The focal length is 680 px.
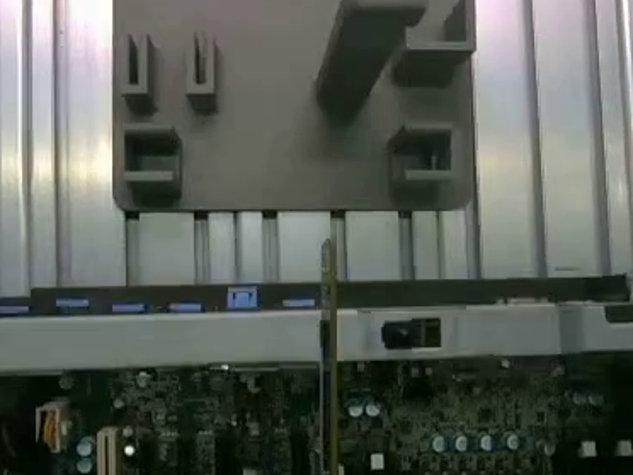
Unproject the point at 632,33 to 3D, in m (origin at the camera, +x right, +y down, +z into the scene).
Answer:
(0.192, -0.124, 0.425)

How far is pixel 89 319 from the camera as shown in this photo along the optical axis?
214mm

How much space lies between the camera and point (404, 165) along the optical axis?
39.0cm

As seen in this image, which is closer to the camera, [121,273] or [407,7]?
[407,7]

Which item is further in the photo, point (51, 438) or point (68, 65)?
point (68, 65)

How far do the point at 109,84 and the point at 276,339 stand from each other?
0.781ft

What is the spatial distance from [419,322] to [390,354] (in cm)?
1.4

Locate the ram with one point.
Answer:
(327,370)

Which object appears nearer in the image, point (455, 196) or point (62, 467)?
point (62, 467)

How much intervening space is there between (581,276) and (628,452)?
0.102m

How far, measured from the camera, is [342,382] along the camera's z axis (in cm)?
36.7

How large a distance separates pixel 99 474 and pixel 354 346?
7.54 inches

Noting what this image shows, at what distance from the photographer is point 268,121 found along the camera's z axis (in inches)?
15.39

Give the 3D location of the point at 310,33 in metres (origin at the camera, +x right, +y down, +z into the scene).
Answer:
(-0.004, -0.118, 0.398)

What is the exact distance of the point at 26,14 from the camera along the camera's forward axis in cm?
39.3

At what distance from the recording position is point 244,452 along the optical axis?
35.8 cm

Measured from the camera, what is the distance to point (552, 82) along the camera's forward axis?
41.6 centimetres

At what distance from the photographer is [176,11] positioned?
0.392 metres
